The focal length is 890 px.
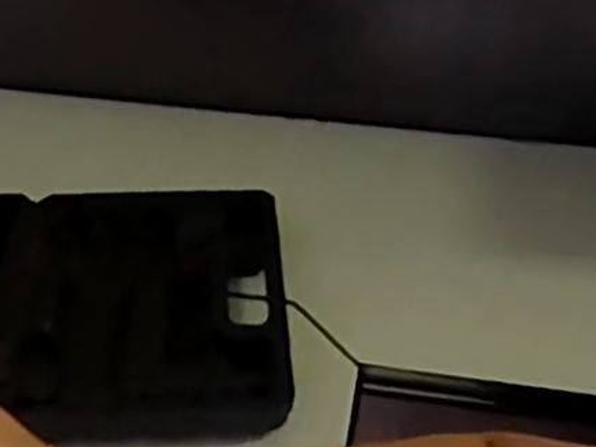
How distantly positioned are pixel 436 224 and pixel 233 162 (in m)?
0.157

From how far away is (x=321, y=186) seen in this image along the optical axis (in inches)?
25.55

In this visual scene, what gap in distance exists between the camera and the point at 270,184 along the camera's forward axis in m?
0.642

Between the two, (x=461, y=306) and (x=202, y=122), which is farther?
(x=202, y=122)

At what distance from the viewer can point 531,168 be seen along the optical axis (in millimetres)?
716

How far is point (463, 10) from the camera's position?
71.6 centimetres

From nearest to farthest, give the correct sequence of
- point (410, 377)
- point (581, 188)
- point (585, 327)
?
point (410, 377) → point (585, 327) → point (581, 188)

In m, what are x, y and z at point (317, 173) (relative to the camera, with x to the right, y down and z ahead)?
(0.014, -0.037, 0.658)

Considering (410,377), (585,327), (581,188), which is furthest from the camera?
(581,188)

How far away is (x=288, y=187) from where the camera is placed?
0.643 meters

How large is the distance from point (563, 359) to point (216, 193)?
0.897 feet

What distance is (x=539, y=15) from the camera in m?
0.715

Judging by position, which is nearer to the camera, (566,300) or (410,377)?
(410,377)

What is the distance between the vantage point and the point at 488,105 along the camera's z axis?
0.798 metres

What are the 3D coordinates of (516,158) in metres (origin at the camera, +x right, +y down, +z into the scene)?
(0.177, -0.053, 0.727)

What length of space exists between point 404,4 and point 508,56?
104 millimetres

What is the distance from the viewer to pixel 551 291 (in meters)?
0.631

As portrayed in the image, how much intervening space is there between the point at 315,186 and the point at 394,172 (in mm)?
74

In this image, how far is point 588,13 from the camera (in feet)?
2.333

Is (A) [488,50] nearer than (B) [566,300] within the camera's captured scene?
No

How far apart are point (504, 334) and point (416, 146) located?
7.19 inches

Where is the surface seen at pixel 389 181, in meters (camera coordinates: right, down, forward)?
(0.069, -0.031, 0.674)

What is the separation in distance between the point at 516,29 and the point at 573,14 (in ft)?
0.145
